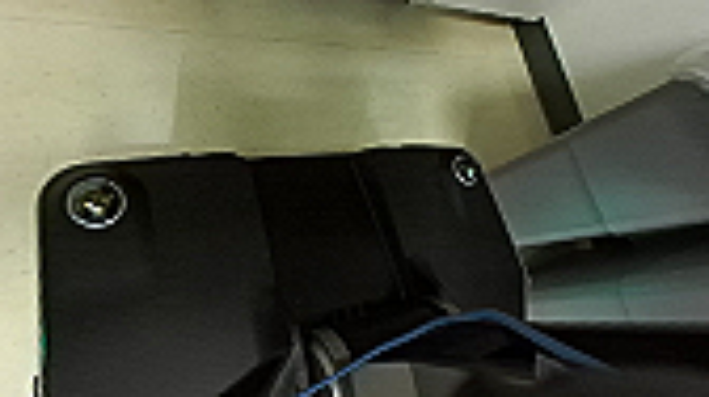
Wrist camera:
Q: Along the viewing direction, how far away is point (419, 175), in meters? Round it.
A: It's about 0.64 meters away.
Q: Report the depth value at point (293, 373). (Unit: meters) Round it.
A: About 0.12 meters.
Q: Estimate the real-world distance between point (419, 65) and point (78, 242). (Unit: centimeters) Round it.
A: Around 99 centimeters.
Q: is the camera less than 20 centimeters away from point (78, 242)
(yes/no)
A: No.
